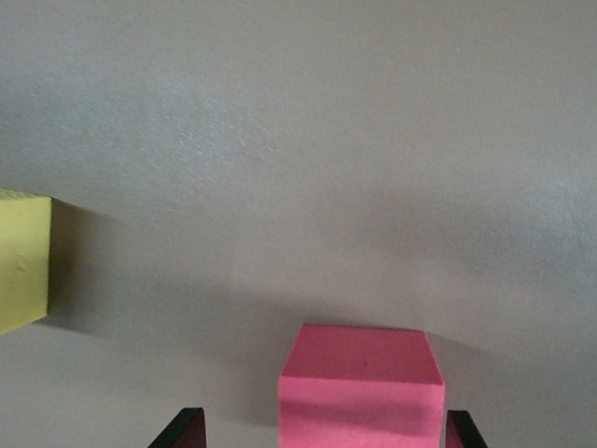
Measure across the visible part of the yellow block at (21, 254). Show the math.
Physical size ≈ 6.3 cm
Edges: (21, 193), (21, 326)
Size in the image = 326 - 193 = 133 px
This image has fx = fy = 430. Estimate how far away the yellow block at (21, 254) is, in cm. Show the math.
Distance = focal length × physical size / size in the image = 430 × 6.3 / 133 = 20.4 cm
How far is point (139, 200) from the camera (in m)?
0.208
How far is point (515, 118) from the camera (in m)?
0.194
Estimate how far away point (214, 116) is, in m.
0.198
